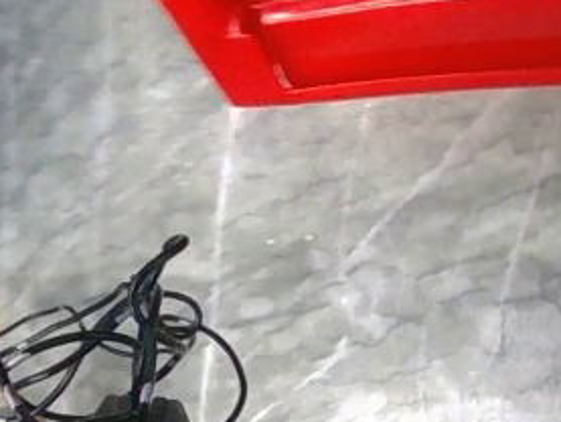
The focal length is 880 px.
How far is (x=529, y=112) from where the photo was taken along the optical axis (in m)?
0.200

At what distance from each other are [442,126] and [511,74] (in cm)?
4.2

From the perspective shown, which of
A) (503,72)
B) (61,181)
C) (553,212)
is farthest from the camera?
(61,181)

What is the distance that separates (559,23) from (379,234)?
0.247 feet

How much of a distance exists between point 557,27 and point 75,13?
0.137 m

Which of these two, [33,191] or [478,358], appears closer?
[478,358]

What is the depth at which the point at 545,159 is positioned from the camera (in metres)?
0.200

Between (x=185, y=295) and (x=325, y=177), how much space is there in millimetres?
54

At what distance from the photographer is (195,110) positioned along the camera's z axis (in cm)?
23.4

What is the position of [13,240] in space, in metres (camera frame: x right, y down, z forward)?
(-0.084, 0.009, 0.268)

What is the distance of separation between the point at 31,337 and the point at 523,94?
6.40 inches

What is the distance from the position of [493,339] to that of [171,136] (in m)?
0.097

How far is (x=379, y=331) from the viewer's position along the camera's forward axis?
0.222 metres

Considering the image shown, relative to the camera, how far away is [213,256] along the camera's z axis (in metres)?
0.239

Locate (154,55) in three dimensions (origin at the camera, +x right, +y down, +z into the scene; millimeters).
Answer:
(-34, -41, 236)

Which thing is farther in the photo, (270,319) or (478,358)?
(270,319)

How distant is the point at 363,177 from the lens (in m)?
0.218

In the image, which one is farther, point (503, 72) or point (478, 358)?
point (478, 358)

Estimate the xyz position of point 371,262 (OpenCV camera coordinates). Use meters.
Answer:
(0.022, 0.013, 0.220)

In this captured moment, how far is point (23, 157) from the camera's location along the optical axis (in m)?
0.261

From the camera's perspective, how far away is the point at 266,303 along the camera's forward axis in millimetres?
234

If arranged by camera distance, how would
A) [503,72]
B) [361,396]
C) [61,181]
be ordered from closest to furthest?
[503,72], [361,396], [61,181]

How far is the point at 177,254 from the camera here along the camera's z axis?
24.1cm
